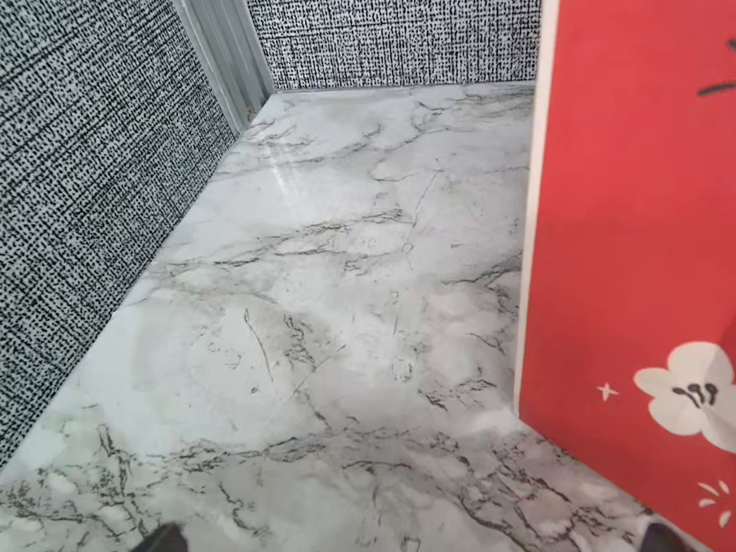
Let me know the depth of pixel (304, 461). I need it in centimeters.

19.2 centimeters

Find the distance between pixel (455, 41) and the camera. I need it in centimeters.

39.9 centimeters

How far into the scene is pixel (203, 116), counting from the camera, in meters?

0.434 meters

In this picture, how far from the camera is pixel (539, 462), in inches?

6.7 inches

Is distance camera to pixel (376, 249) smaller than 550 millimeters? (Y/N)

Y

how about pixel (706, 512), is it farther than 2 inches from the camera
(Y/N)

Y

